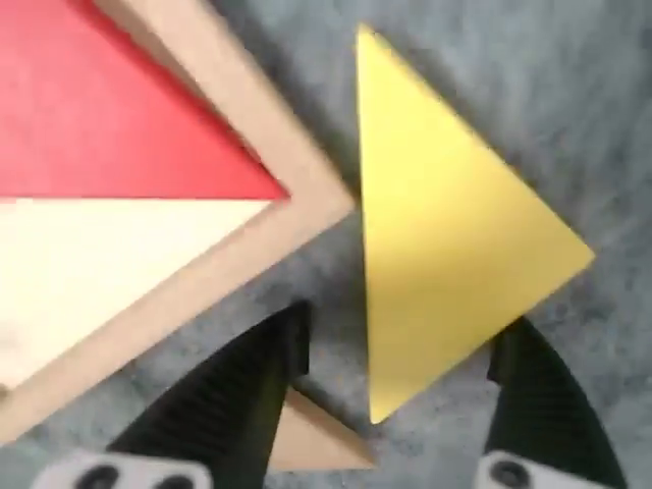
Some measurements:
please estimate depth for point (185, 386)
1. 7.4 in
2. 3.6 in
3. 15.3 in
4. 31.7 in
2
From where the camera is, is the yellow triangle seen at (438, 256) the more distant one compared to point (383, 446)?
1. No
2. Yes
1
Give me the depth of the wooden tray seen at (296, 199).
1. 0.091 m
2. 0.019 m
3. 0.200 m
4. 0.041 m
1
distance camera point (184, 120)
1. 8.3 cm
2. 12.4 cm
1
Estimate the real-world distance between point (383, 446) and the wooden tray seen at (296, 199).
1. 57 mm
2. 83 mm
2
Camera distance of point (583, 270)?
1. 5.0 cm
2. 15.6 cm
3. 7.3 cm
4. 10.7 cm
4
